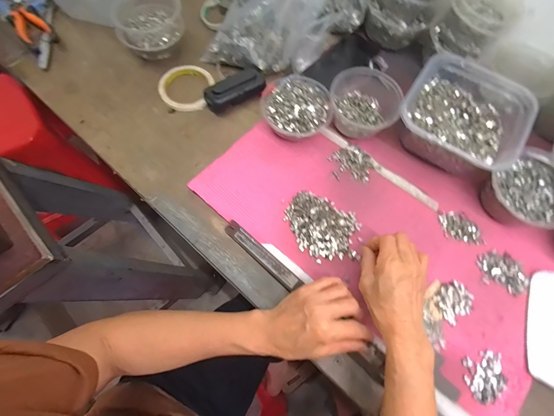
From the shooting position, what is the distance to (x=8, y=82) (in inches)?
29.39

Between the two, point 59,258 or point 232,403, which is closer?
point 59,258

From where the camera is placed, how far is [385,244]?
1.103ft

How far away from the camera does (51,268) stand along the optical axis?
0.462 metres

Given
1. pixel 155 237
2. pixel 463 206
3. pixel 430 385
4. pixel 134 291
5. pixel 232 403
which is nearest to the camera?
pixel 430 385

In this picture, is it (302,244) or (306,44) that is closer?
(302,244)

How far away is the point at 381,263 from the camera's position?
1.052 ft

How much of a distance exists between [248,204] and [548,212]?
420 mm

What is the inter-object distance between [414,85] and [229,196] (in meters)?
0.333

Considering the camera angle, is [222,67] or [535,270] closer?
[535,270]

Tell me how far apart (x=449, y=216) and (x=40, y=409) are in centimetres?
52.2

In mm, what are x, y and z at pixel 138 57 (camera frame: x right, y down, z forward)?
(-255, -276, 512)

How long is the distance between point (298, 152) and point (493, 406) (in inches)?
16.55

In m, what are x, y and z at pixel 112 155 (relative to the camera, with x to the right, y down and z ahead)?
(-0.269, -0.086, 0.454)

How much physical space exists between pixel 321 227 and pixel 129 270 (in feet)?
1.563

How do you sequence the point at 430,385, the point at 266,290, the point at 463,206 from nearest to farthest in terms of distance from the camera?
1. the point at 430,385
2. the point at 266,290
3. the point at 463,206

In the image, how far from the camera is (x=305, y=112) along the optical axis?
436mm

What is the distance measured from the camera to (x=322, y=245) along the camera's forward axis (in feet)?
1.322

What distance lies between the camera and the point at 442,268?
0.401 metres

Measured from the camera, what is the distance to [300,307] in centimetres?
33.5

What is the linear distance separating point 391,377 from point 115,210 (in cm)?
98.8

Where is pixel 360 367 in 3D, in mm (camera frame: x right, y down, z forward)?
(108, 207, 363)

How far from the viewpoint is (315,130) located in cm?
43.5
